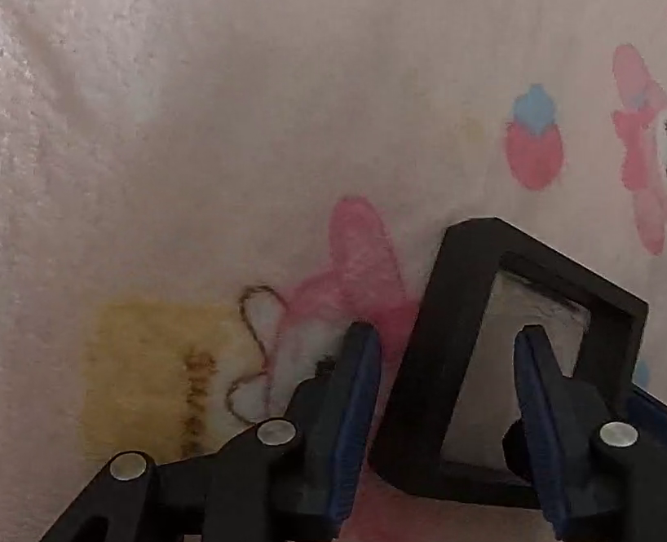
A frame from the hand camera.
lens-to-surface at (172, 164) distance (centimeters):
8.2
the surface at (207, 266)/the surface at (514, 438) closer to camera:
surface at (207, 266)
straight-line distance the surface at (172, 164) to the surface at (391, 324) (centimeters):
5.7
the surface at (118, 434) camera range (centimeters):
7.7
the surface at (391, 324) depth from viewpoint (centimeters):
10.8
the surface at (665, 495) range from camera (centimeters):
5.7
